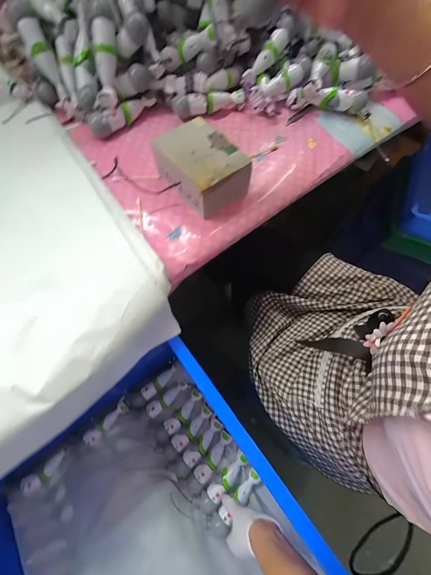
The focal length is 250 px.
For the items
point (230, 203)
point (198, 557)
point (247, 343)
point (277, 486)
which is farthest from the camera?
point (247, 343)

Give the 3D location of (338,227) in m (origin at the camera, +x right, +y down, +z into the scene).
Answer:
(0.512, -0.248, 1.027)

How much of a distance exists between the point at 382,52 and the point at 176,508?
783mm

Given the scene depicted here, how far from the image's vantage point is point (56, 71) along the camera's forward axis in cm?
42.5

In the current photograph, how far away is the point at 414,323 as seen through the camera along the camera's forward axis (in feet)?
0.704

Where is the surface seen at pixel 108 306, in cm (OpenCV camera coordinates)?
(-13.2, 2.4, 30.7)

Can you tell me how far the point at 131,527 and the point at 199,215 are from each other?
59.3 cm

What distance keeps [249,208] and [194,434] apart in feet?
1.562

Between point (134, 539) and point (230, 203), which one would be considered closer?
point (230, 203)

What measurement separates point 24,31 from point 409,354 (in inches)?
26.50

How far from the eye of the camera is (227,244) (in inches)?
14.50

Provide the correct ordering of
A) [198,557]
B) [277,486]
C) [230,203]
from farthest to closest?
[198,557]
[230,203]
[277,486]

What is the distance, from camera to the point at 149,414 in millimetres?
540

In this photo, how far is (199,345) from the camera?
1038 millimetres

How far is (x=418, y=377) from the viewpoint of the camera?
7.20 inches

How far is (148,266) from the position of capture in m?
0.316

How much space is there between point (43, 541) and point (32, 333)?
1.598ft

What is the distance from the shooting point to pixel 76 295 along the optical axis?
0.316 m

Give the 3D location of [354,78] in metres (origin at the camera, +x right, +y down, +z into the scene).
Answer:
(0.258, -0.385, 0.459)

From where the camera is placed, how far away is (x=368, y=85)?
48.6 cm

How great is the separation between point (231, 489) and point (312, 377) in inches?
11.75

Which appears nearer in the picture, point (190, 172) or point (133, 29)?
point (190, 172)

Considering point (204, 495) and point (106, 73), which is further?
point (204, 495)
